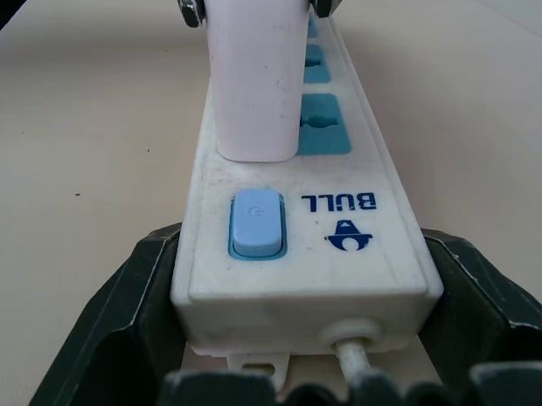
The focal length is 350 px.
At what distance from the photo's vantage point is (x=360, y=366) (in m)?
0.072

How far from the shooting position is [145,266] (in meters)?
0.068

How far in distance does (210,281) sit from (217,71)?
4.6cm

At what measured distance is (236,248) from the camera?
2.84 inches

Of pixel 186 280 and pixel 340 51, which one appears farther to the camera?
pixel 340 51

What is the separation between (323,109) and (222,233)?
54 millimetres

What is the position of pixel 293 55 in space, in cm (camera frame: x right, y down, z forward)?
(0.5, -3.2, 7.5)

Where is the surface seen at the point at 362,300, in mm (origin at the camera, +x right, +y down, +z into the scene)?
(18, 19, 68)

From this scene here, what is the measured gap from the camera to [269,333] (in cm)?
7.5

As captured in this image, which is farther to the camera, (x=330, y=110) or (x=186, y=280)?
(x=330, y=110)

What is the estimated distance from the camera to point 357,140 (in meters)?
0.098

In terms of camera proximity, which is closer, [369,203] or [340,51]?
[369,203]

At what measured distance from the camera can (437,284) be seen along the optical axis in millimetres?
69

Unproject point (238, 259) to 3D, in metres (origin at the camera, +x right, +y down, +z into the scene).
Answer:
(-0.007, 0.012, 0.072)

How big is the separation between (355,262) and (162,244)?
0.135 ft

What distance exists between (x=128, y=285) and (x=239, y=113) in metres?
0.045

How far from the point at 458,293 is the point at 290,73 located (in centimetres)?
5.8

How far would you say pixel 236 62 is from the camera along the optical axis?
0.074 meters

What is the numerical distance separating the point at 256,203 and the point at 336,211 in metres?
0.019

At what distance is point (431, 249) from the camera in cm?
7.7

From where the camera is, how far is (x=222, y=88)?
7.9cm
